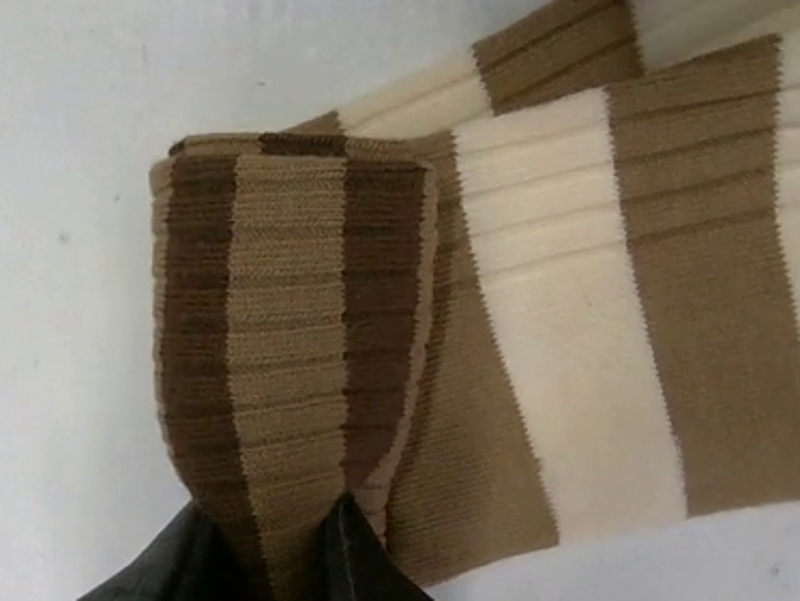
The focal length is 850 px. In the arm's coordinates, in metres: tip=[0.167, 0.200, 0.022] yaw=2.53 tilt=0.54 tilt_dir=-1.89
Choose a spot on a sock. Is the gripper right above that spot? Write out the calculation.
Sock: pixel (713, 271)
Going straight down, the gripper lands at: (274, 512)
Gap right in the image ~ 0.069 m
Gap up in the image ~ 0.043 m
Image right, in the arm's axes = (cos(yaw), sin(yaw)) = (cos(2.53), sin(2.53)) = (-0.819, 0.574)
Image up, in the arm's axes = (-sin(yaw), cos(yaw)) = (-0.574, -0.819)
Move = gap right * image right + gap up * image up = 0.069 * (-0.819, 0.574) + 0.043 * (-0.574, -0.819) = (-0.081, 0.004) m
New position = tip + move = (0.167, 0.200) + (-0.081, 0.004) = (0.086, 0.204) m
Distance to move = sqrt((-0.081)**2 + 0.004**2) = 0.081 m
Lined up (within 0.02 m)? 0.081 >= 0.02, so no
